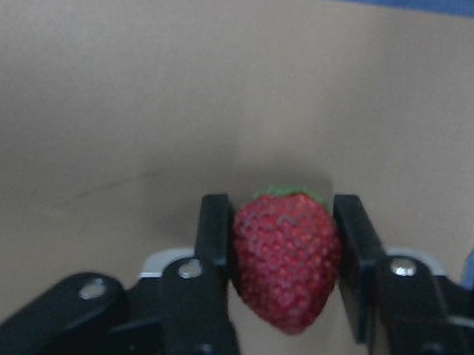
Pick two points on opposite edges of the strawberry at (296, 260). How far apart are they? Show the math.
Actual size ~ 2.4 cm
Edge pixels: (237, 260), (338, 260)
Size in pixels = 338 - 237 = 101 px
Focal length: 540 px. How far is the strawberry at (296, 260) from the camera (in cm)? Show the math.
Depth = focal length * actual size / size in pixels = 540 * 2.4 / 101 = 12.8 cm
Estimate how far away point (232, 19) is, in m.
0.139
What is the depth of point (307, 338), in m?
0.162
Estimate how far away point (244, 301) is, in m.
0.105
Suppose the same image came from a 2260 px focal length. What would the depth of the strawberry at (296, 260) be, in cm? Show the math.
Depth = focal length * actual size / size in pixels = 2260 * 2.4 / 101 = 53.7 cm
